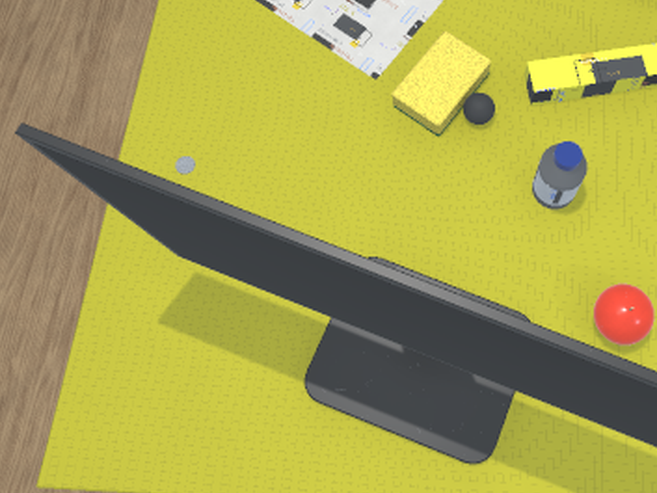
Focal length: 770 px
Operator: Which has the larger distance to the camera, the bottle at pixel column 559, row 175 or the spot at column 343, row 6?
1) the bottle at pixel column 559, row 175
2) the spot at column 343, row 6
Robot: 2
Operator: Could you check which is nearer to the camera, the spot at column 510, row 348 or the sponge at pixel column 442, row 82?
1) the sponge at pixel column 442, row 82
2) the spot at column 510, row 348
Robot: 2
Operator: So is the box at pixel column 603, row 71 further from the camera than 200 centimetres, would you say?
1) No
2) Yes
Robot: 1
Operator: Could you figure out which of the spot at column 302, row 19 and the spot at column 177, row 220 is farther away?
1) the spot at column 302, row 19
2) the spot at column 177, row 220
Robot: 1
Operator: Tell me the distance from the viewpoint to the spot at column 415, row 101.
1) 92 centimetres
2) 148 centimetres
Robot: 1
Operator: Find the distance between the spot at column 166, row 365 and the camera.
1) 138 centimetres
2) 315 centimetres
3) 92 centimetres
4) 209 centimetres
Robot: 3
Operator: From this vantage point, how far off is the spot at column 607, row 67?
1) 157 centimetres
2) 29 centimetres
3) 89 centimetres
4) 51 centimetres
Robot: 3
